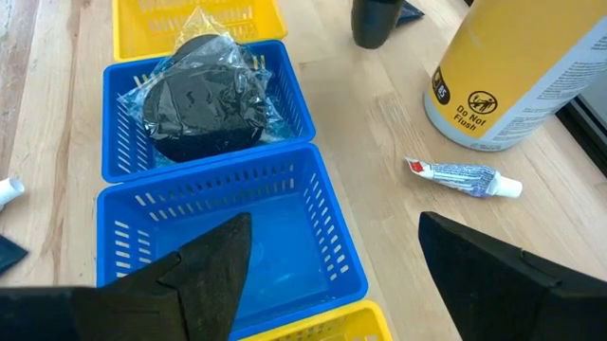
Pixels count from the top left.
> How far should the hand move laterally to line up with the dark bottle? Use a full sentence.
In the left-right direction, the dark bottle is displaced from the claw by 54 millimeters right.
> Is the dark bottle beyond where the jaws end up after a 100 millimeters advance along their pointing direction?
Yep
